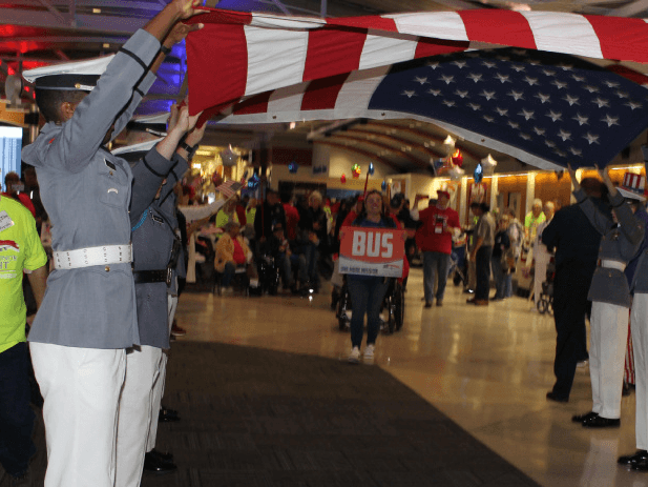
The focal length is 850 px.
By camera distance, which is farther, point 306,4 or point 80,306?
point 306,4

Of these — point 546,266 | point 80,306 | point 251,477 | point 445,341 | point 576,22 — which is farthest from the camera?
point 546,266

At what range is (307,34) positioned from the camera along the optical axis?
3.61m

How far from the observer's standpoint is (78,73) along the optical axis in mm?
2789

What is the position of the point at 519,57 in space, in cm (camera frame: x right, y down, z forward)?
(100, -95, 429)

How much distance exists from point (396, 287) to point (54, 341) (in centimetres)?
750

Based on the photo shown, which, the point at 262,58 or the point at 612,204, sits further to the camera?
the point at 612,204

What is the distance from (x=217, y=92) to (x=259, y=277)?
1019 cm

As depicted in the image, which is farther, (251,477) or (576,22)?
(251,477)

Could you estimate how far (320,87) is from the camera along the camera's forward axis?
4.71 meters

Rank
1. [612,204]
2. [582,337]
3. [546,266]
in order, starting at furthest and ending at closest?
1. [546,266]
2. [582,337]
3. [612,204]

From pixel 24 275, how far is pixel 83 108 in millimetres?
2648

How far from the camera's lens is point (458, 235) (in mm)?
16961

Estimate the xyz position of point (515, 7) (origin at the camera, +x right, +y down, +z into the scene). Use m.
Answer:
(2.35, -2.89, 10.31)

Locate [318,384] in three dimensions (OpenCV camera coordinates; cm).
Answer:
(-4, 113, 683)

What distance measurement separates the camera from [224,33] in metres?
3.51

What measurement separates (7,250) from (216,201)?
2.46 metres

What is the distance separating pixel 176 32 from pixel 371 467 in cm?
275

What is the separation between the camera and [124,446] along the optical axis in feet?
11.3

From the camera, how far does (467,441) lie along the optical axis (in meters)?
5.22

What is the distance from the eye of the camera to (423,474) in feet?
14.8

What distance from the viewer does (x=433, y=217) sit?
12.9m

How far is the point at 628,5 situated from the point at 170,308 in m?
6.87
